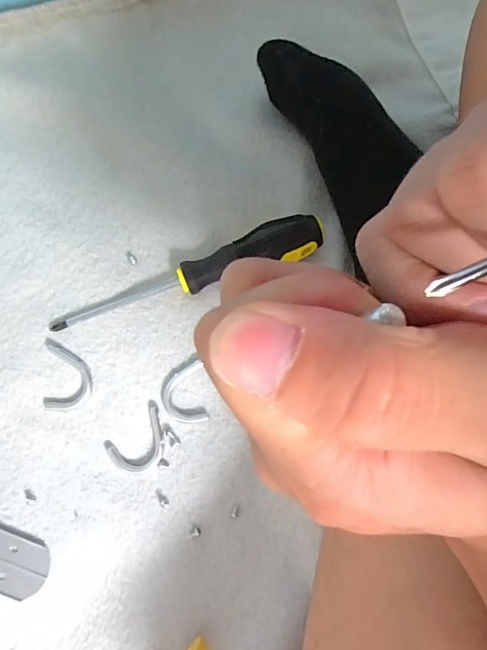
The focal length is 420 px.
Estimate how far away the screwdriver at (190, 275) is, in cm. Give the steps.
Opposite edges: (50, 323), (323, 235)
Physical span across the line of sight ≈ 20.3 cm
Apparent span = √((323 − 50)² + (323 − 235)²) = 287 px
Distance = focal length × physical span ÷ apparent span = 420 × 20.3 ÷ 287 = 29.7 cm
